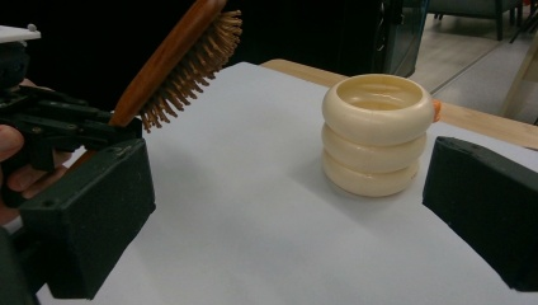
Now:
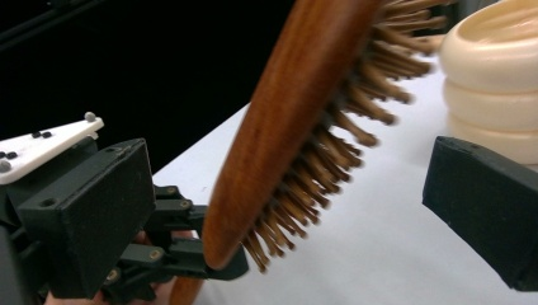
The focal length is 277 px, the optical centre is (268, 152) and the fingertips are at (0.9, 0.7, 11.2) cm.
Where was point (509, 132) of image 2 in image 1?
[356, 171]
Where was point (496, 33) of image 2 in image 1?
[363, 96]
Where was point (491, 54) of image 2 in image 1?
[353, 112]
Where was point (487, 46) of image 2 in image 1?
[351, 106]
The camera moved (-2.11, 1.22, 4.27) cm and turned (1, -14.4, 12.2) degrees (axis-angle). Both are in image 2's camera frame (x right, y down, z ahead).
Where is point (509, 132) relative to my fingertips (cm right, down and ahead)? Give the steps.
Match in image 1: (356, 171)
Lens distortion: small
Corrected for the turn = (356, 171) rotated by (-1, 14.4, -12.2) degrees = (444, 149)
Shift in x = 444 - 509 = -65 px
Pixels from centre = 444 - 268 = 176 px
Depth = (focal length * move right - pixels from centre * move ahead) / shift = (277 * (-2.11) - 176 * 4.27) / (-65) = (-584.47 - 751.52) / (-65) = -1335.99 / (-65) = 20.6 cm
Right of the camera ≈ 18.1 cm
Down from the camera ≈ -1.5 cm
Offset = (right, down, depth) - fingertips = (18.1, -1.5, 20.6) - (0.9, 0.7, 11.2) = (17.2, -2.2, 9.4) cm
Between the fingers? no
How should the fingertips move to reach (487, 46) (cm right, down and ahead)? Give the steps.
Match in image 1: (351, 106)
Lens distortion: small
Corrected for the turn = (351, 106) rotated by (-1, 14.4, -12.2) degrees = (421, 80)
Shift in x = 421 - 487 = -66 px
Pixels from centre = 421 - 268 = 153 px
Depth = (focal length * move right - pixels from centre * move ahead) / shift = (277 * (-2.11) - 153 * 4.27) / (-66) = (-584.47 - 653.31) / (-66) = -1237.78 / (-66) = 18.8 cm
Right of the camera ≈ 15.1 cm
Down from the camera ≈ -7.3 cm
Offset = (right, down, depth) - fingertips = (15.1, -7.3, 18.8) - (0.9, 0.7, 11.2) = (14.2, -8.0, 7.6) cm
Between the fingers? no
